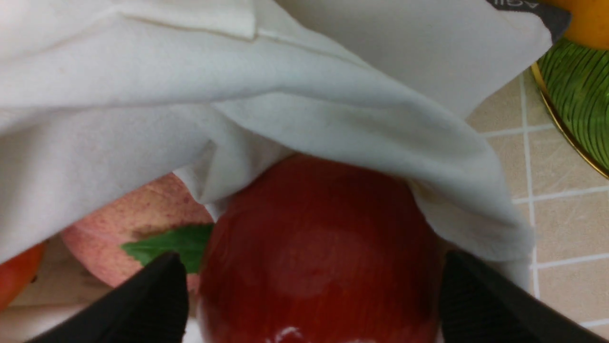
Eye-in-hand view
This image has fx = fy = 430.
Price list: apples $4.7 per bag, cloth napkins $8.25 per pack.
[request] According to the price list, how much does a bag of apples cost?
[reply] A bag of apples costs $4.7.
[request] farther from camera: the surface at x=174, y=263 or the surface at x=547, y=113?
[reply] the surface at x=547, y=113
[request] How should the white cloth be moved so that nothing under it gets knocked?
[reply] Lift it up slowly, without dragging.
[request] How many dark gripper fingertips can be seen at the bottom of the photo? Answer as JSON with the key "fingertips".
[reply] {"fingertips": 2}
[request] What's the distance from my viewpoint to the big red apple at x=313, y=257? (Unit: cm)
[reply] roughly 10.0 cm
[request] depth from camera for the surface at x=96, y=267
(Unit: cm)
[reply] roughly 16.4 cm
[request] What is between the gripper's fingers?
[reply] A dark red, round object that looks like an apple is between the fingers.
